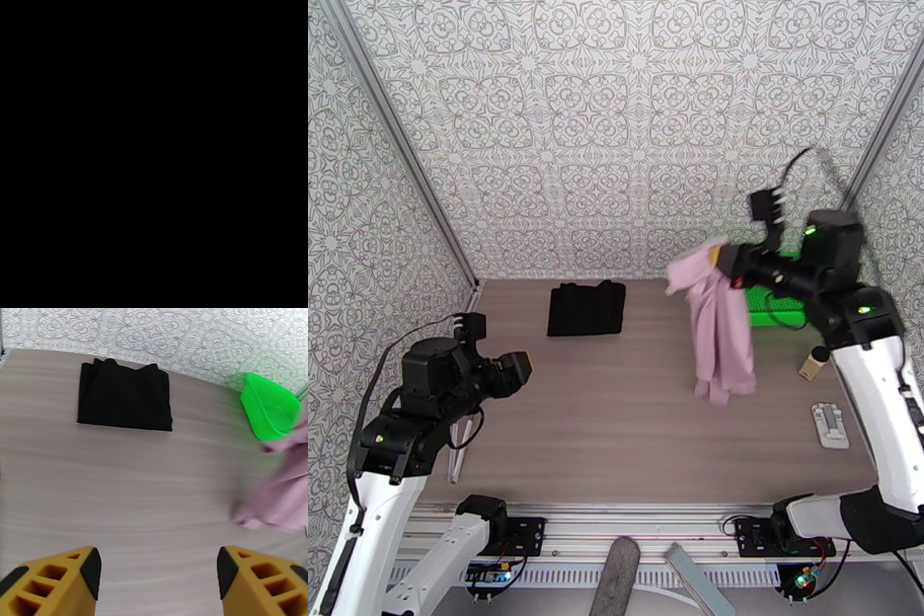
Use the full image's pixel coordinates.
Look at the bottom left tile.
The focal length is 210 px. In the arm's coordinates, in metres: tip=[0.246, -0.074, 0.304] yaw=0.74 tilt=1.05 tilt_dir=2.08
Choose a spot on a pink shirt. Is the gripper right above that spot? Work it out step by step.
Pink shirt: at (297, 470)
Spot straight below the gripper: (91, 562)
Gap right in the picture ≈ 0.273 m
Gap up in the picture ≈ 0.119 m
Picture right, in the arm's axes = (cos(yaw), sin(yaw)) = (cos(0.74), sin(0.74)) = (0.738, 0.674)
Picture up, in the arm's axes = (-sin(yaw), cos(yaw)) = (-0.674, 0.738)
Move = gap right × picture right + gap up × picture up = 0.273 × (0.738, 0.674) + 0.119 × (-0.674, 0.738) = (0.121, 0.272) m
Target = tip + move = (0.246, -0.074) + (0.121, 0.272) = (0.367, 0.198) m
Length of the move = √(0.121² + 0.272²) = 0.298 m
Lined up (within 0.02 m)? 0.298 ≥ 0.02, so no
